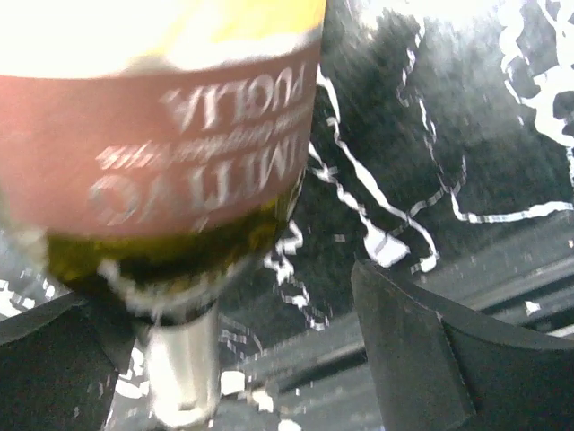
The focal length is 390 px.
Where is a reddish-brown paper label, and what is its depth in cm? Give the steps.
Location: (128, 156)
Opposite edges: (133, 76), (143, 235)
Span in the image = √((143 - 133)² + (235 - 76)²) = 159 px
True span ≈ 3.1 cm
Depth = focal length × true span / span in the image = 390 × 3.1 / 159 = 7.6 cm
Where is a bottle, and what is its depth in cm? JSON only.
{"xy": [101, 174], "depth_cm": 7.2}
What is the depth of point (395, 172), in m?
0.14
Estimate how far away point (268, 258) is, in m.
0.16
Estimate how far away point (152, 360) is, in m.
0.13
